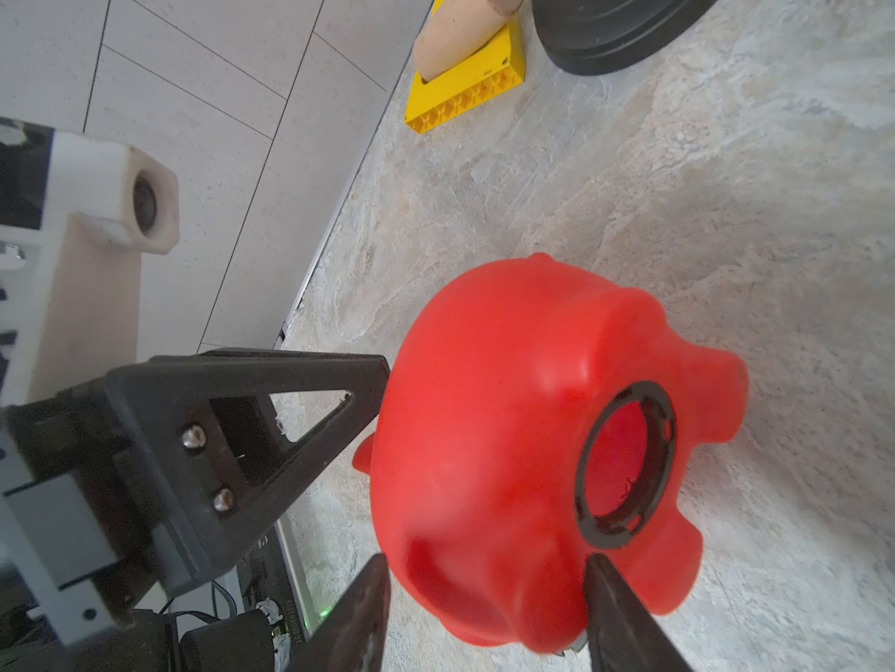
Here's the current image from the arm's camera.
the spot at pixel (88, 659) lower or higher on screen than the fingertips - lower
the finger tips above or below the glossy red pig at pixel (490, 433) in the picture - below
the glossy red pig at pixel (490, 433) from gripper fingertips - 3.8 cm
